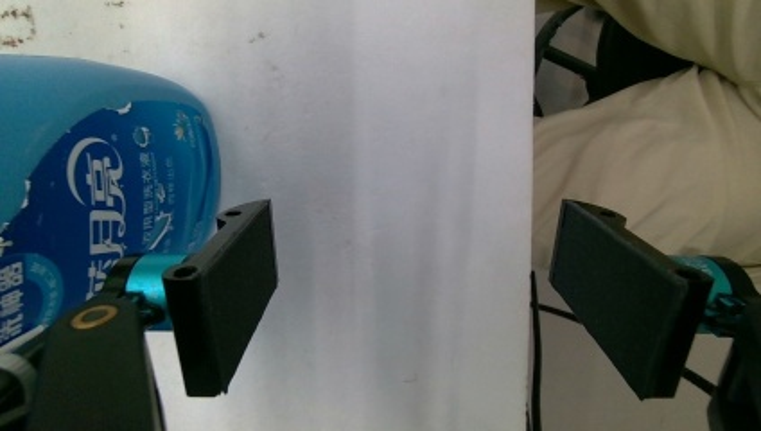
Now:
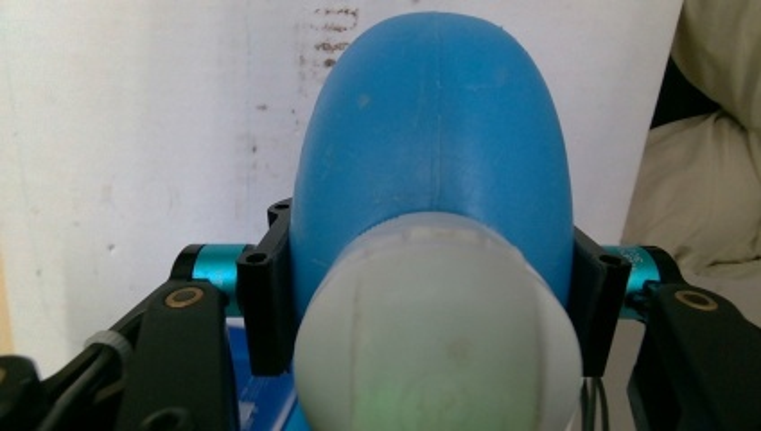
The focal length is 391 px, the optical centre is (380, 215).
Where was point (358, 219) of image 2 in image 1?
out of view
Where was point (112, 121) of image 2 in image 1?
out of view
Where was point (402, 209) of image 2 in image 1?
out of view
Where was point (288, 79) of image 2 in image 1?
out of view
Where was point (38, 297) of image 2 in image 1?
out of view
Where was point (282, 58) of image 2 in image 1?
out of view
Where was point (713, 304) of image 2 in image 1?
on the gripper
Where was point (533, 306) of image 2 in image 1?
out of view
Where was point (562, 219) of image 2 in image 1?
moved
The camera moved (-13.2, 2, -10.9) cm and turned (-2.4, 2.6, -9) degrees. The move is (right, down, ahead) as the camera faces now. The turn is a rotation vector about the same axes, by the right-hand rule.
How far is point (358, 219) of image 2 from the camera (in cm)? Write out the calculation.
In image 1: out of view, so can't triangulate
Depth ≈ 8.2 cm
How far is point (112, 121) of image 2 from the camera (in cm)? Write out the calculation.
In image 1: out of view, so can't triangulate
Depth ≈ 29.2 cm
